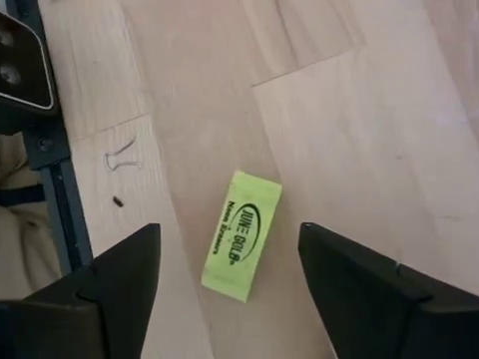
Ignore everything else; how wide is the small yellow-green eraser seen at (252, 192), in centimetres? 1.9 cm
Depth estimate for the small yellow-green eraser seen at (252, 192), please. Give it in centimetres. 12.6 cm
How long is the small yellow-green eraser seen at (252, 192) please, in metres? 0.048 m
